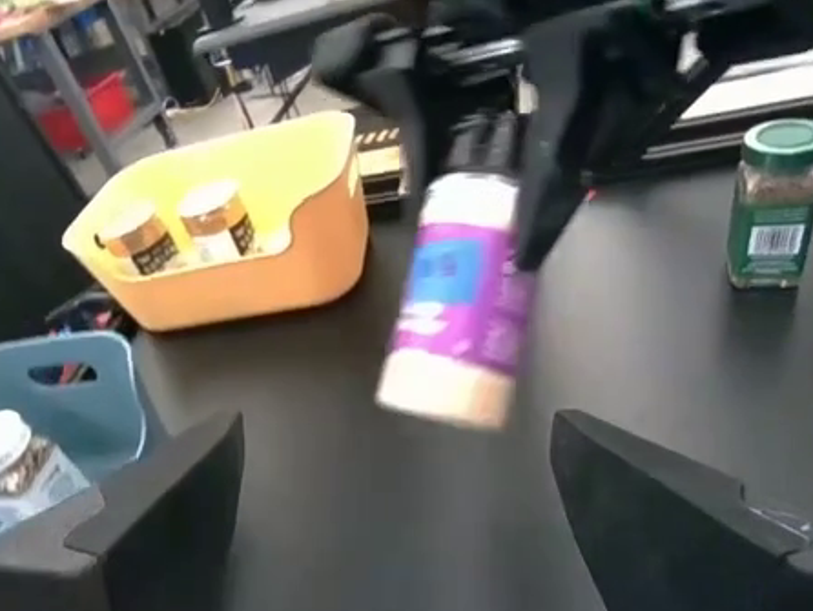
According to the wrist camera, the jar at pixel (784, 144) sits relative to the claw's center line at 1.6 inches up.
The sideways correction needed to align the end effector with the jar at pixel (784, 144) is 10.3 inches right.
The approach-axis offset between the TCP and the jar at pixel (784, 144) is 11.2 inches.
